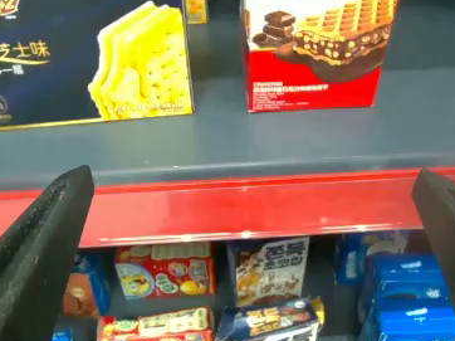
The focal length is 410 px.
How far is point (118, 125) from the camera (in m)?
0.308
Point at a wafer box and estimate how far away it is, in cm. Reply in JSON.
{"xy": [317, 18], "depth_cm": 26.8}
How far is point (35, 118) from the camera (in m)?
0.305
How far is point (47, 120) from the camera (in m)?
0.305
